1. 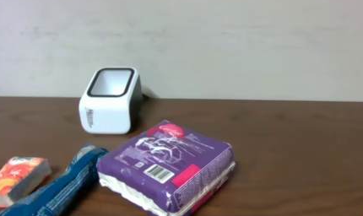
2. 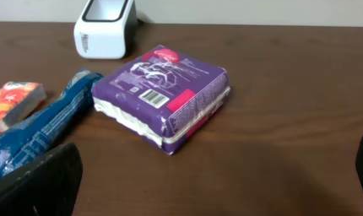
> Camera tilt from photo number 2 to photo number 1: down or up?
up
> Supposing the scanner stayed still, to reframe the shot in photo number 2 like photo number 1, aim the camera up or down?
up
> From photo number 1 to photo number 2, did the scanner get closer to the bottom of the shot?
no
